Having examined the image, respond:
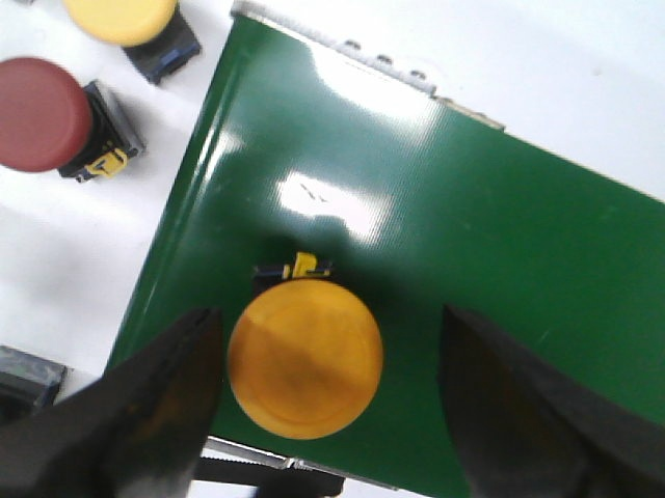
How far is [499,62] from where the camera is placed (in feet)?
0.883

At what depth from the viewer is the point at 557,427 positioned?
7.4 cm

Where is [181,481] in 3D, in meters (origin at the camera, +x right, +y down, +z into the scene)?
(-0.028, 0.046, 0.093)

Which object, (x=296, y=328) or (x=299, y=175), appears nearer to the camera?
(x=296, y=328)

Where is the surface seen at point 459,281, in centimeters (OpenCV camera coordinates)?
(5.1, 2.3, 20.7)

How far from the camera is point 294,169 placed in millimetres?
192

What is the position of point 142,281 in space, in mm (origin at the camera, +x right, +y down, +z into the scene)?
(-72, 21, 194)

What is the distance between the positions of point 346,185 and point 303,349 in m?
0.077

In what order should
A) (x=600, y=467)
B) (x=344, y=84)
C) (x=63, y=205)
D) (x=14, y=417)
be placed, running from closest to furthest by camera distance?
(x=600, y=467), (x=344, y=84), (x=14, y=417), (x=63, y=205)

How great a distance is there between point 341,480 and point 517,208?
0.485 ft

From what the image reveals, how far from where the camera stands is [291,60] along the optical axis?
0.187 m

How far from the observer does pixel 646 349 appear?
0.223 metres

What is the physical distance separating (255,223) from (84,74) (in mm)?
123

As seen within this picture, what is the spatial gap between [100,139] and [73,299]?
0.299ft

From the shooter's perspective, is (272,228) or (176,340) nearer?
(176,340)

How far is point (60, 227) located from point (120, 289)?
41mm

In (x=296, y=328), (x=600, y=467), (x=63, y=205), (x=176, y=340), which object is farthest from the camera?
(x=63, y=205)

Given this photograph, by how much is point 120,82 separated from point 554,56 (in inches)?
8.75

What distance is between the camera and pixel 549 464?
0.249 feet

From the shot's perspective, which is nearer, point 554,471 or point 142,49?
point 554,471

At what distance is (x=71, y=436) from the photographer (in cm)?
6.5

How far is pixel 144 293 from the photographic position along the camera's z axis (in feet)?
0.632

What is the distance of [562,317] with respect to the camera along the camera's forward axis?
0.216 metres
